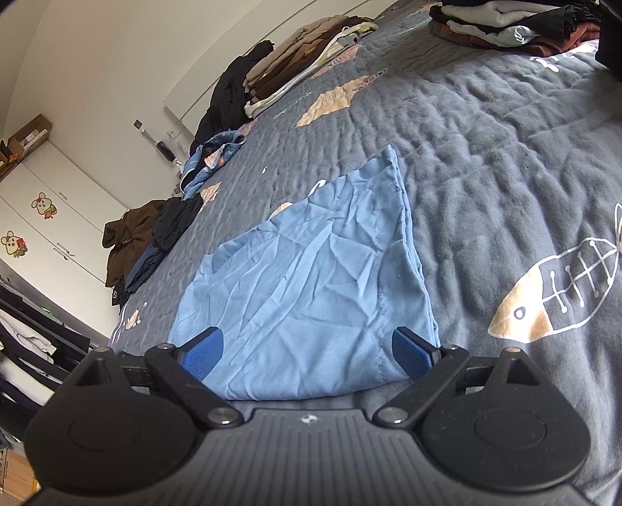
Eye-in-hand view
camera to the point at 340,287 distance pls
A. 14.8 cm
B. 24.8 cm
B
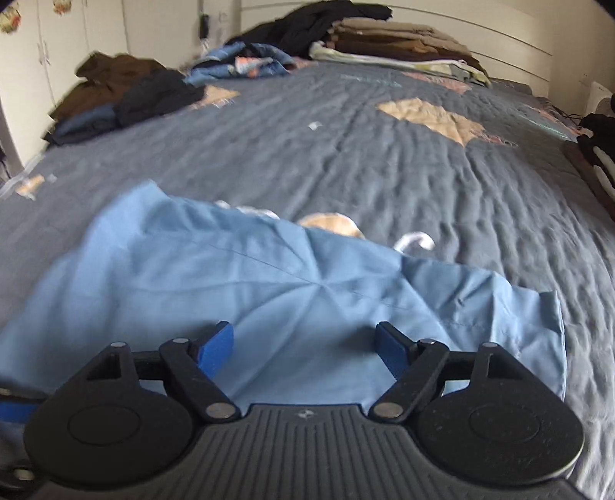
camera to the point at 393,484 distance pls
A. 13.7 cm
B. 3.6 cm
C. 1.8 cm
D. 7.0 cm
B
